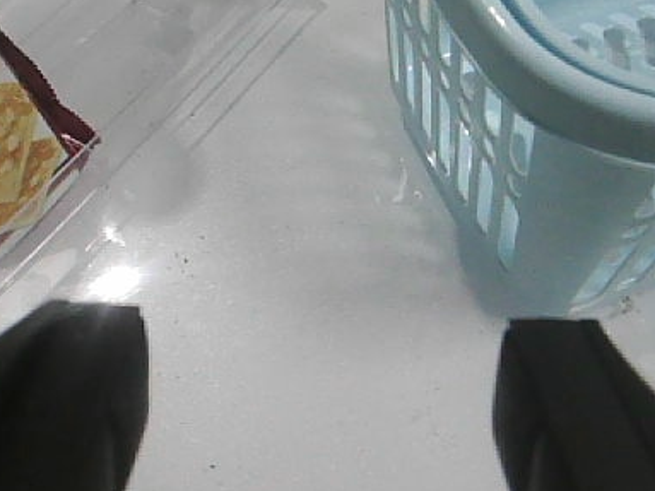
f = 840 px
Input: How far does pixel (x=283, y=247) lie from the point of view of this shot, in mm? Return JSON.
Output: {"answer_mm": 407}
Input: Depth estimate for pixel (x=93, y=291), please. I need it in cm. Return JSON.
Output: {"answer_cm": 39.6}
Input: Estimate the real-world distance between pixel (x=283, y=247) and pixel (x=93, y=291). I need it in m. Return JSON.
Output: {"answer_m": 0.091}
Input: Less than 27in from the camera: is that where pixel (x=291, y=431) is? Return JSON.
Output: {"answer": true}
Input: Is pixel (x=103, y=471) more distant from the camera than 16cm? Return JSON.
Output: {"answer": false}
